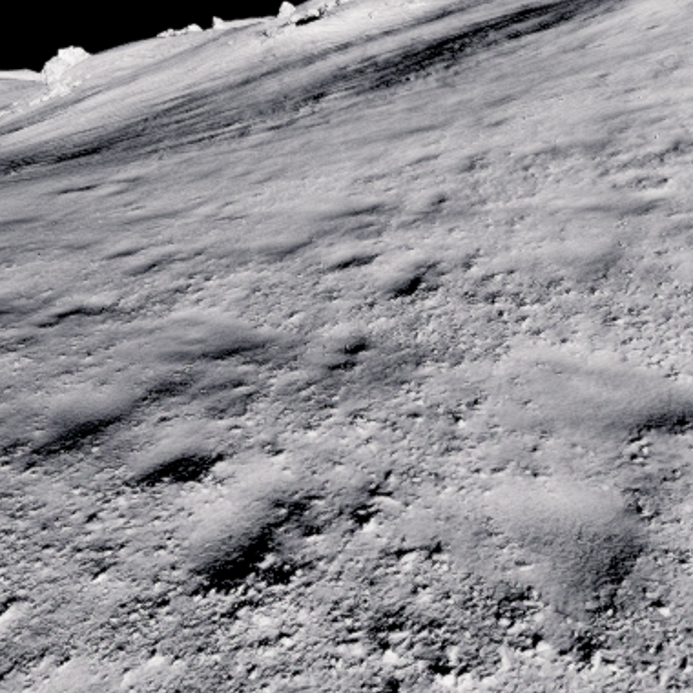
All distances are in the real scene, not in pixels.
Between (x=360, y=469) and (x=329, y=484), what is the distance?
27 centimetres

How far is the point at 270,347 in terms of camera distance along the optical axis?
252 inches

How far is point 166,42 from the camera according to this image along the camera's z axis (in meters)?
53.8

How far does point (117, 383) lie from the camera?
5902mm

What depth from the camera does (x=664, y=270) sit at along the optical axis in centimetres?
673

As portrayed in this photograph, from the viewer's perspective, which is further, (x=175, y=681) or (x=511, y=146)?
(x=511, y=146)

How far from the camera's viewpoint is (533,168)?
31.9ft

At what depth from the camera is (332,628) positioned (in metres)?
3.57

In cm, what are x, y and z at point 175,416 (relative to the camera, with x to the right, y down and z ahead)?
(-156, 62, 532)

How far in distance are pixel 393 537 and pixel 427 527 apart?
245mm

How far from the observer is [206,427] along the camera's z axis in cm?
515

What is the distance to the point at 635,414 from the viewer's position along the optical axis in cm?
505

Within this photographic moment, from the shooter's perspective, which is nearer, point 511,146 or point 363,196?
point 363,196

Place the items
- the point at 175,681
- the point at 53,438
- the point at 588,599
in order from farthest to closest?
the point at 53,438, the point at 588,599, the point at 175,681

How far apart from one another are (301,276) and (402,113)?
27.9ft

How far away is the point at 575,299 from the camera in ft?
21.4

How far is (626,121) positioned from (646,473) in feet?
27.9

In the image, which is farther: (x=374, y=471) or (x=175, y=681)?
(x=374, y=471)

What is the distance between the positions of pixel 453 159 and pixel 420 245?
347cm

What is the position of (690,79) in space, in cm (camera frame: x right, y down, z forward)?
(694, -547, 1188)

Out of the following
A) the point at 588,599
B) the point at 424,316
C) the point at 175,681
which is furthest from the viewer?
the point at 424,316

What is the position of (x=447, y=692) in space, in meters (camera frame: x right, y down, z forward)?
(0.49, 1.71, 3.28)

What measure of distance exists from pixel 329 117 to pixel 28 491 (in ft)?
45.7
